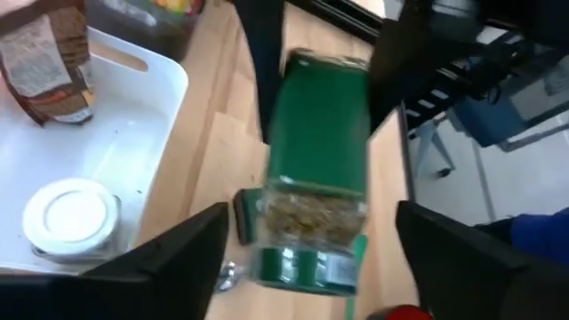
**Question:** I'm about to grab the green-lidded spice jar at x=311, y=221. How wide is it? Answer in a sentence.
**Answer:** The span of the green-lidded spice jar at x=311, y=221 from edge to edge is 39 millimeters.

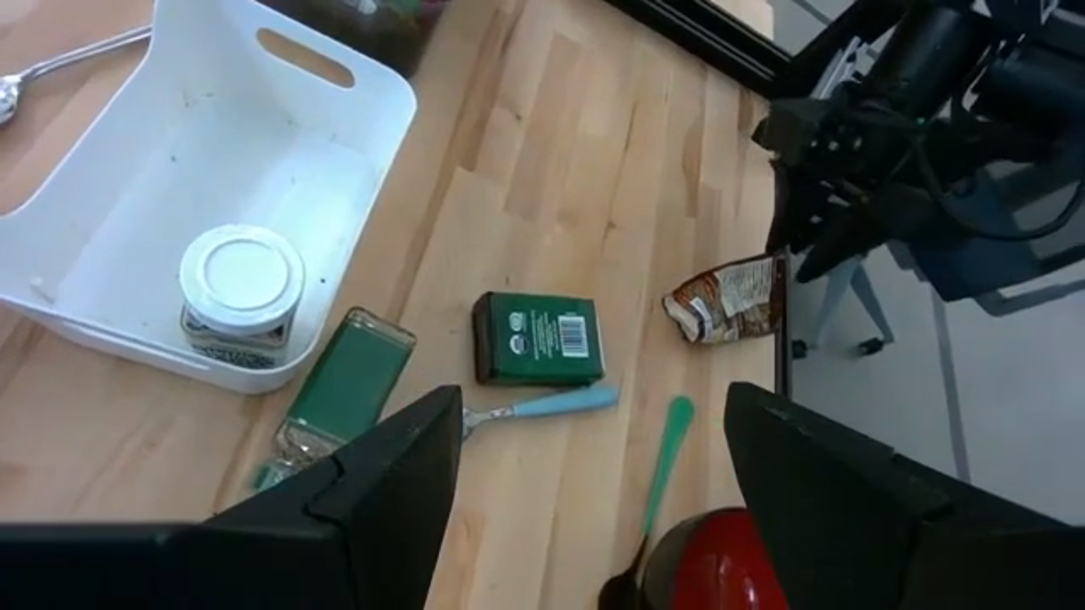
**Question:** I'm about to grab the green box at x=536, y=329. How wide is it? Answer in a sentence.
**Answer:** The span of the green box at x=536, y=329 from edge to edge is 60 millimeters.

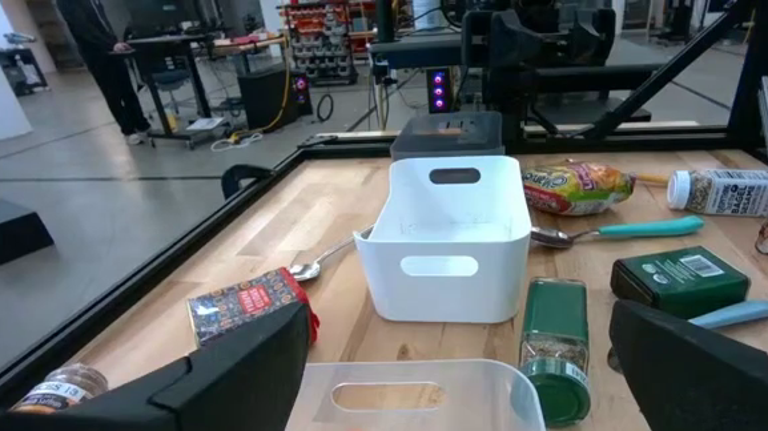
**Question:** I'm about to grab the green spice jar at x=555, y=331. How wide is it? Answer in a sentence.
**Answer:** The span of the green spice jar at x=555, y=331 from edge to edge is 41 millimeters.

